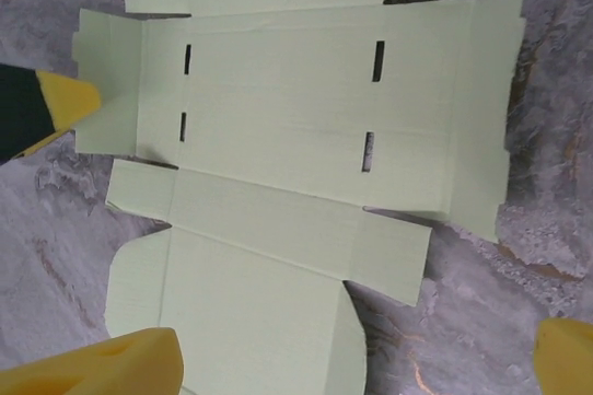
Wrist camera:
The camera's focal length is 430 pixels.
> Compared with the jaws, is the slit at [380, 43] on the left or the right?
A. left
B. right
B
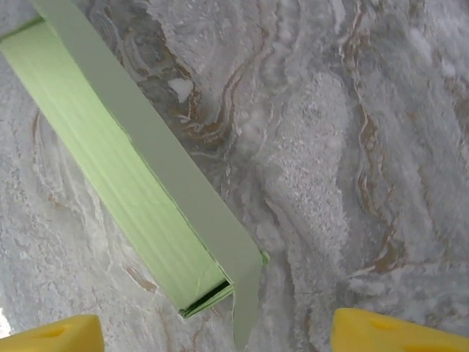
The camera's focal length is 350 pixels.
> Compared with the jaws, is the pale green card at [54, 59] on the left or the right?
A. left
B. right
A
